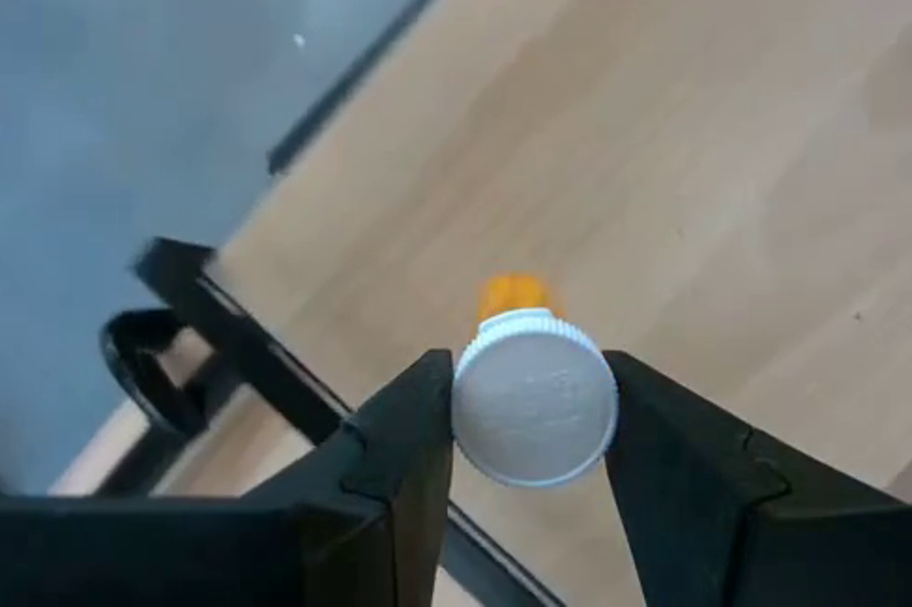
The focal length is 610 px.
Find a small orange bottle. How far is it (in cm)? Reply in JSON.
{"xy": [530, 392], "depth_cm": 8.8}
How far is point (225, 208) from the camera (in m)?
1.13
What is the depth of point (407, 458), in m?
0.07
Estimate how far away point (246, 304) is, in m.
0.18
